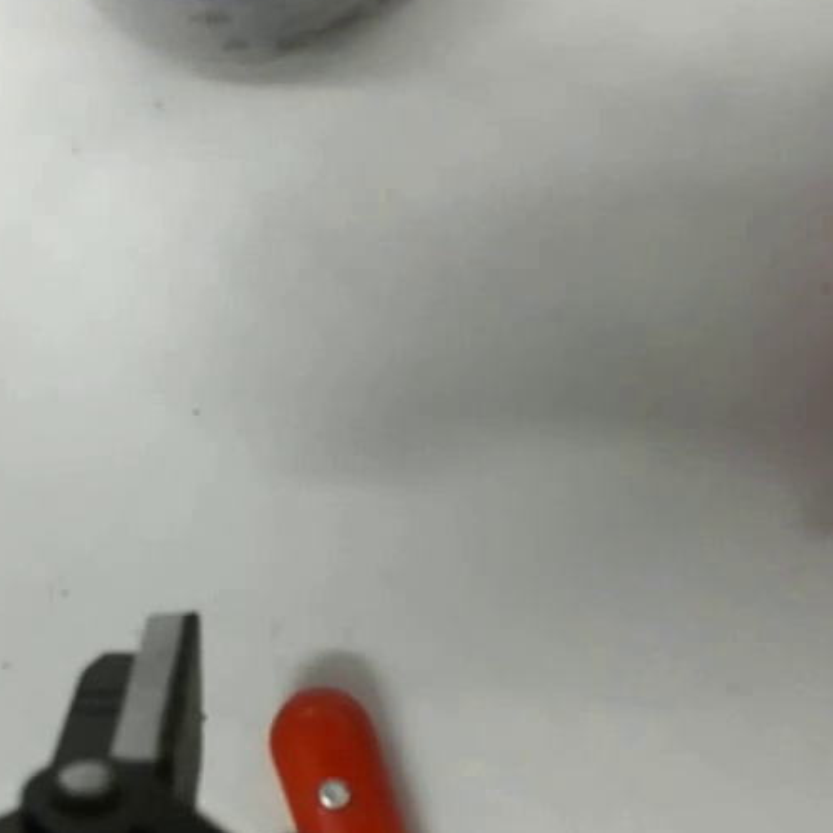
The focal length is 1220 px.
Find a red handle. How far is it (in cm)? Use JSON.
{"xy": [324, 745], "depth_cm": 20.9}
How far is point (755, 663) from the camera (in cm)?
20.8
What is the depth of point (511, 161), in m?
0.211
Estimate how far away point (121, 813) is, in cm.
10.9
